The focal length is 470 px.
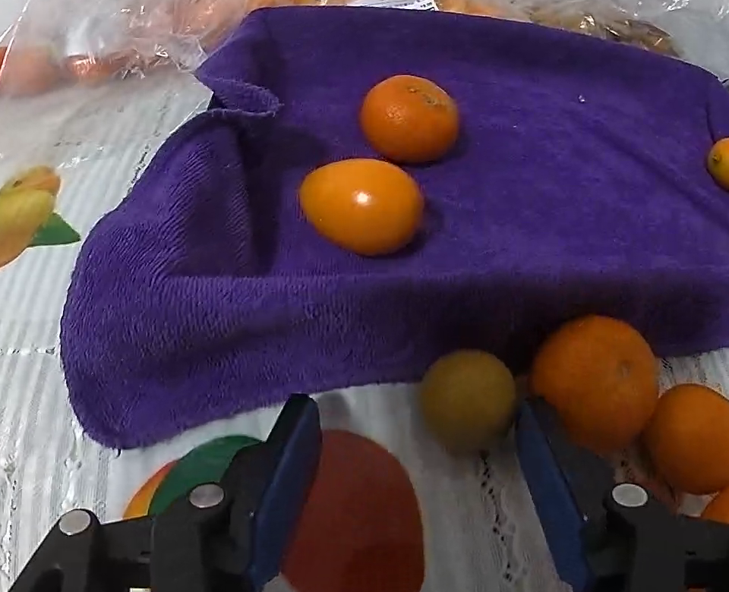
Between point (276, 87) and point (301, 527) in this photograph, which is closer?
point (301, 527)

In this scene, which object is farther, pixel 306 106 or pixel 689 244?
pixel 306 106

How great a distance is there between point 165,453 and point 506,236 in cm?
13.9

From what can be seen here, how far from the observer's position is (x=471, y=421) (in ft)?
0.361

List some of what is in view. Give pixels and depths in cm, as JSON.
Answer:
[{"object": "smooth oval fruit", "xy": [362, 206], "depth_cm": 14.2}, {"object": "purple terry towel", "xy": [501, 254], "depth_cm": 16.4}, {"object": "large orange mandarin", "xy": [596, 379], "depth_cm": 10.7}, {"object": "greenish-yellow round fruit", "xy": [468, 400], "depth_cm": 11.1}]

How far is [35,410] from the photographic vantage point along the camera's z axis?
12.1cm

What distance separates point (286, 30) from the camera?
0.229m

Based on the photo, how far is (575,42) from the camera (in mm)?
246

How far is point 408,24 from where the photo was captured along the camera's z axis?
237mm

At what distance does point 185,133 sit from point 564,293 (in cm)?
12.8

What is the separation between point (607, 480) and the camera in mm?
73

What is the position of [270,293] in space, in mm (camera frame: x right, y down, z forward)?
(-22, -1, 109)

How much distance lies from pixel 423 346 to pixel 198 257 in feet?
0.211

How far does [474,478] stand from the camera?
120 millimetres

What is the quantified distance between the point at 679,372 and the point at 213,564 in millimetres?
159

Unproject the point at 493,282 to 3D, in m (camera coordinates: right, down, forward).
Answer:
(0.033, -0.003, 0.115)

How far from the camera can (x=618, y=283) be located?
0.388 feet
